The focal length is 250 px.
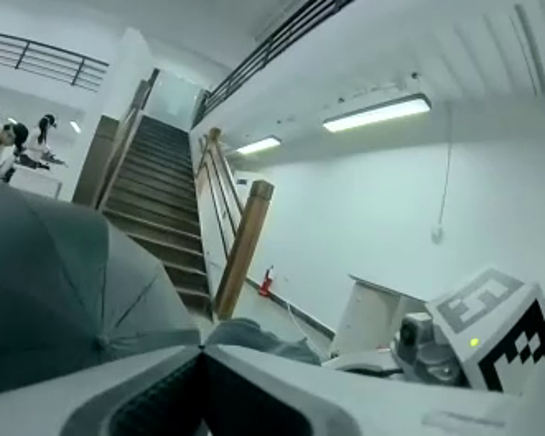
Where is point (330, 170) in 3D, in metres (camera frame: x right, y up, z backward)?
(0.782, 0.634, -3.424)

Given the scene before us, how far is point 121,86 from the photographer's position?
5.063 ft

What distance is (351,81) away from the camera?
2.45 m

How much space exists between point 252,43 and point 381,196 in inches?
212.69

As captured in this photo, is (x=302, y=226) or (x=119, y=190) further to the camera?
(x=302, y=226)

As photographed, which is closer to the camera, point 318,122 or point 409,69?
point 409,69

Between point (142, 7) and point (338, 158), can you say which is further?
point (142, 7)

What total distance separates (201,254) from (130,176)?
1490 mm

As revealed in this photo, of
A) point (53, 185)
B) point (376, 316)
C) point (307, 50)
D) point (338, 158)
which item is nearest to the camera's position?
point (53, 185)

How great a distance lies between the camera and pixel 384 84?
2.34 metres

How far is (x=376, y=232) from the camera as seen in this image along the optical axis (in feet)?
8.72

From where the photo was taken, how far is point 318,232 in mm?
3280

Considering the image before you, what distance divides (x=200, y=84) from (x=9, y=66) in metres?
4.84

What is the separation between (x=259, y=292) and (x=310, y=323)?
93.5cm

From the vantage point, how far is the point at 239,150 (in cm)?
446.0

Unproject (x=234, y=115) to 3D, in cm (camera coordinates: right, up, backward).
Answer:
(-54.6, 163.4, -380.3)

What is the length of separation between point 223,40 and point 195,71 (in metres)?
1.10

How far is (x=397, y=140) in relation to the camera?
273.1 cm

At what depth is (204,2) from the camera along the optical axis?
445.4cm

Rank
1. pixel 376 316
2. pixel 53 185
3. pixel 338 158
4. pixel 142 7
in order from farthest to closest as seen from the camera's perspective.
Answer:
1. pixel 142 7
2. pixel 338 158
3. pixel 376 316
4. pixel 53 185

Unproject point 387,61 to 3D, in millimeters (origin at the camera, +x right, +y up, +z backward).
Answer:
(1076, 1343, -2024)

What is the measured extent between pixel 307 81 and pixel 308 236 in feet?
6.19

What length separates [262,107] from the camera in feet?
11.28
